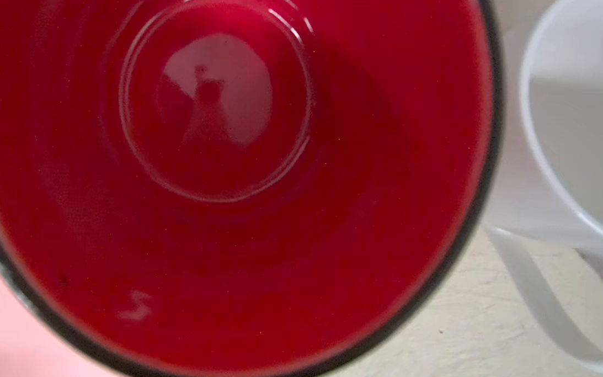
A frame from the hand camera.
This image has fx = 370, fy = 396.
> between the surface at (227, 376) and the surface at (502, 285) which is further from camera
surface at (502, 285)
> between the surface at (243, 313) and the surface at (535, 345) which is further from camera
surface at (535, 345)
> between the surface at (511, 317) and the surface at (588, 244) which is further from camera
surface at (511, 317)
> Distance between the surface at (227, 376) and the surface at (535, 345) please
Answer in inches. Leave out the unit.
8.3
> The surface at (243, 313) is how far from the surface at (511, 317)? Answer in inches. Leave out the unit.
7.5
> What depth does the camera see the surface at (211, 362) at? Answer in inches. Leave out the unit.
2.6
